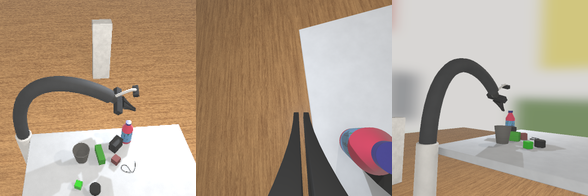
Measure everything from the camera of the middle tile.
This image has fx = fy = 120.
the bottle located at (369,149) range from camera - 14.1cm
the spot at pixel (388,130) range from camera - 25.7cm
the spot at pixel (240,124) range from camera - 112.2cm
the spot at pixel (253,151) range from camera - 103.1cm
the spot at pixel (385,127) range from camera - 25.9cm
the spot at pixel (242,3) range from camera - 154.8cm
